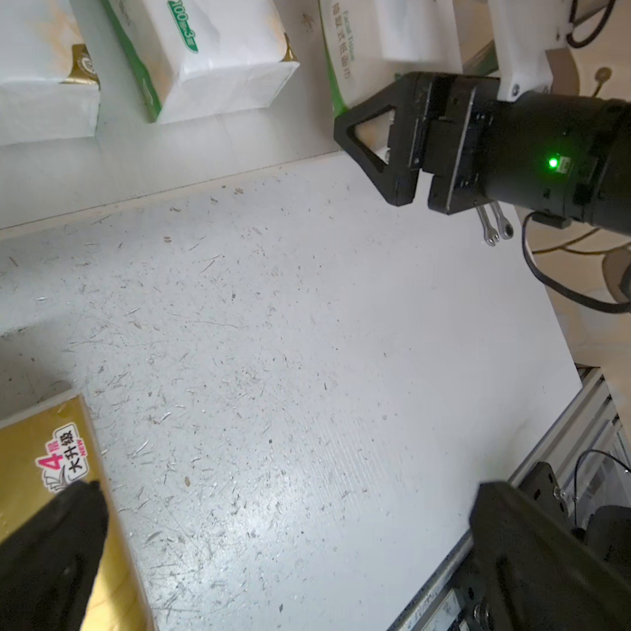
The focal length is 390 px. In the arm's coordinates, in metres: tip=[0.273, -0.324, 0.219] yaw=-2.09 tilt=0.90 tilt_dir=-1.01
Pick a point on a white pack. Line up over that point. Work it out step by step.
White pack: pixel (189, 2)
Where the gripper would land: (134, 441)
Error right in the picture ≈ -0.020 m (measured parallel to the ground, though from here the point appears right of the landing spot)
Error up in the picture ≈ 0.212 m
Picture right, in the arm's axes = (cos(yaw), sin(yaw)) = (cos(-2.09), sin(-2.09)) = (-0.496, -0.868)
Picture up, in the arm's axes = (-sin(yaw), cos(yaw)) = (0.868, -0.496)
Move = error right × picture right + error up × picture up = -0.020 × (-0.496, -0.868) + 0.212 × (0.868, -0.496) = (0.194, -0.088) m
Goal = tip + move = (0.273, -0.324) + (0.194, -0.088) = (0.467, -0.412) m
Distance to move = √(0.194² + (-0.088)²) = 0.213 m
Already lined up (within 0.02 m)? 0.213 ≥ 0.02, so no
